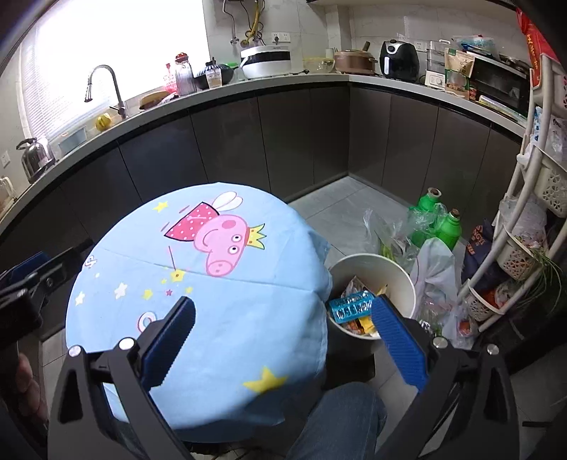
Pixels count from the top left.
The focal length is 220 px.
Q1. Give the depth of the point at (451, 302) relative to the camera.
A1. Roughly 67.6cm

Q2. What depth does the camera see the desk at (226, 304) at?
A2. Roughly 29.5cm

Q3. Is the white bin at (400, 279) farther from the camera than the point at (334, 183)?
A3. No

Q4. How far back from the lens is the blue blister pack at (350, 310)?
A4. Roughly 43.1cm

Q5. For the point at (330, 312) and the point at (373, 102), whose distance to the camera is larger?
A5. The point at (373, 102)

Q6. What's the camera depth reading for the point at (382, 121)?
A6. Roughly 112.0cm

